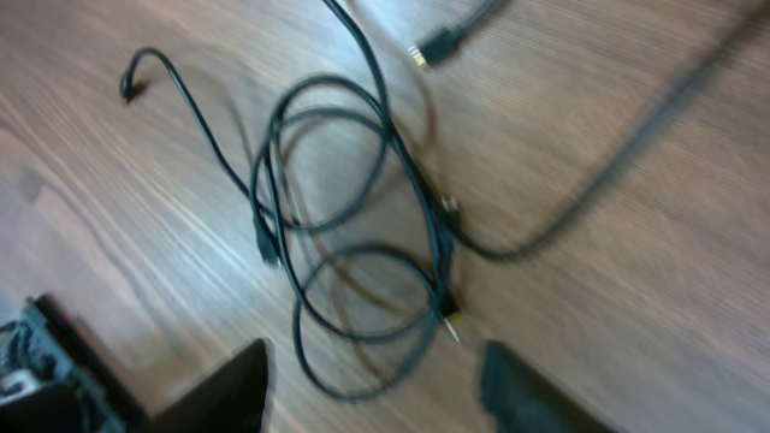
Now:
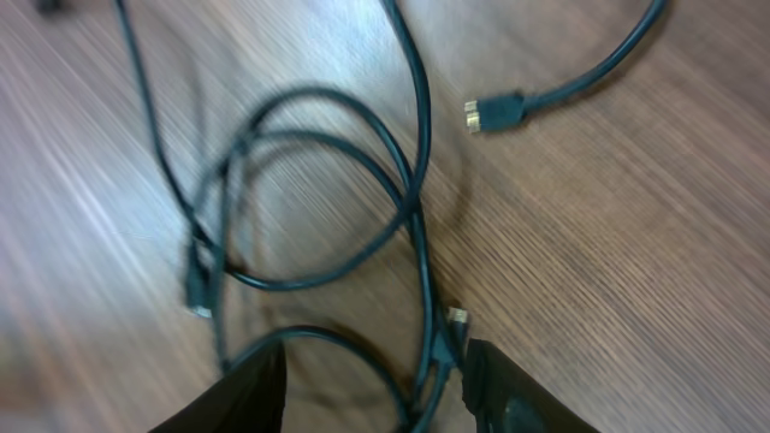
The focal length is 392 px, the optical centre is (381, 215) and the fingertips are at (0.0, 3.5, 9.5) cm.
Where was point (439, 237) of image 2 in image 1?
[422, 154]
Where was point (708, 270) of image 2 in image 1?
[626, 108]
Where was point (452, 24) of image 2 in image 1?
out of view
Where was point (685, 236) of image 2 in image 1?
[600, 89]
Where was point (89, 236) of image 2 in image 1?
[193, 238]
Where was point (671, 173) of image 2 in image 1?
[577, 44]
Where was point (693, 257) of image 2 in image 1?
[613, 103]
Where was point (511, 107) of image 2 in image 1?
[443, 40]
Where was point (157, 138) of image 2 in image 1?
[218, 154]
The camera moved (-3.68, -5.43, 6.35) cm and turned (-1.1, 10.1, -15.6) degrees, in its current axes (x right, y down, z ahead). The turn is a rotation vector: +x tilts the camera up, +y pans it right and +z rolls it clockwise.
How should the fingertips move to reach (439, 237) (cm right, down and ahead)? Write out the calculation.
Match in image 1: (422, 154)
Lens distortion: small
Corrected for the turn = (422, 154) rotated by (1.1, -10.1, 15.6) degrees = (369, 151)
Disparity in y = 151 - 237 = -86 px
Pixels from centre = 151 - 215 = -64 px
Depth = (focal length * move down - pixels from centre * move ahead) / disparity = (392 * (-5.43) - (-64) * 6.35) / (-86) = (-2128.56 - (-406.4)) / (-86) = -1722.16 / (-86) = 20.0 cm
Right of the camera = (x - centre x) * depth / focal length = (439 - 381) * 20.0 / 392 = 3.0 cm
Down from the camera = (y - centre y) * depth / focal length = (237 - 215) * 20.0 / 392 = 1.1 cm
From the fingertips = (right, down, depth) - fingertips = (3.0, 1.1, 20.0) - (0.0, 3.5, 9.5) = (3.0, -2.4, 10.5) cm
Is that point where the fingertips would close? no
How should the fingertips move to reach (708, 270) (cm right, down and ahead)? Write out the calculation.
Match in image 1: (626, 108)
Lens distortion: small
Corrected for the turn = (626, 108) rotated by (1.1, -10.1, 15.6) degrees = (558, 165)
Disparity in x = 558 - 708 = -150 px
Pixels from centre = 558 - 381 = 177 px
Depth = (focal length * move right - pixels from centre * move ahead) / disparity = (392 * (-3.68) - 177 * 6.35) / (-150) = (-1442.56 - 1123.95) / (-150) = -2566.51 / (-150) = 17.1 cm
Right of the camera ~ 14.5 cm
Down from the camera ~ 2.4 cm
From the fingertips = (right, down, depth) - fingertips = (14.5, 2.4, 17.1) - (0.0, 3.5, 9.5) = (14.5, -1.1, 7.6) cm
Is that point where the fingertips would close? no
